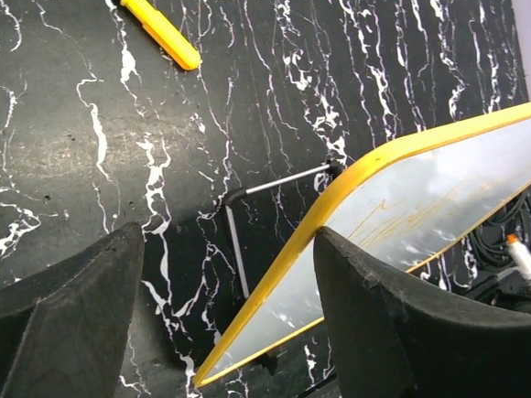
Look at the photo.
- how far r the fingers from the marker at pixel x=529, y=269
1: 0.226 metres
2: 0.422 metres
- 1
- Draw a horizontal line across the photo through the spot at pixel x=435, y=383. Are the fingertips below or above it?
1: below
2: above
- 2
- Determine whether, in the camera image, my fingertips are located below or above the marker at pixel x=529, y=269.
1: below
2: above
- 2
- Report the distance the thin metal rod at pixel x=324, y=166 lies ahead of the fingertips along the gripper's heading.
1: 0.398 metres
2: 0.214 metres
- 2
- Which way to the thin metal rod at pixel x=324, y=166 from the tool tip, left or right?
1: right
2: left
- 1
